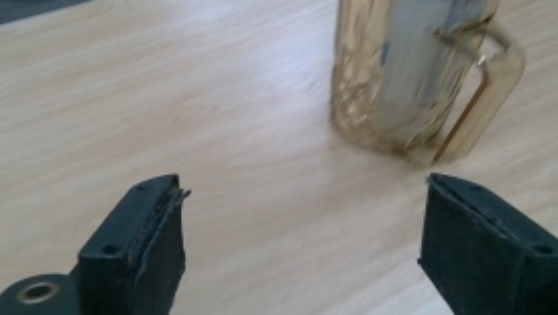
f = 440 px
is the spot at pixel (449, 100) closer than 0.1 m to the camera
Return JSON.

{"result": false}

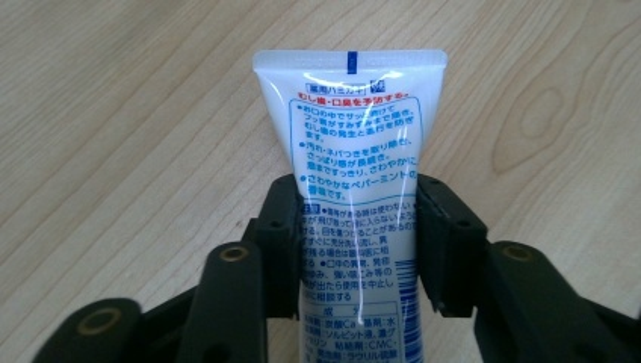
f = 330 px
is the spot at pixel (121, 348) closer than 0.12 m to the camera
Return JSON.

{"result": true}

